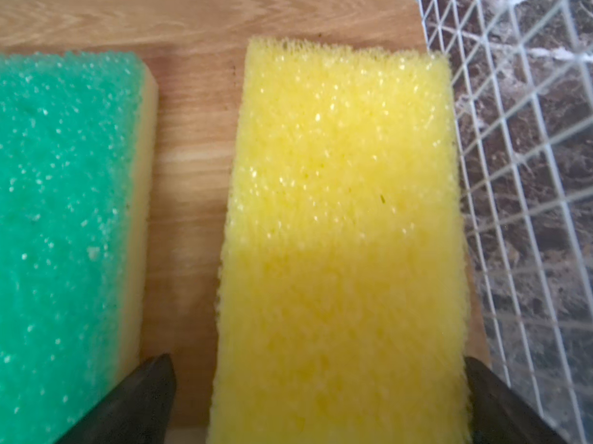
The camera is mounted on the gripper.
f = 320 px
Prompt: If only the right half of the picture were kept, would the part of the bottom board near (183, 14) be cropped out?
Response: yes

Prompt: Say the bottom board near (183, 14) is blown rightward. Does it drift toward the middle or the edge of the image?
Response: the middle

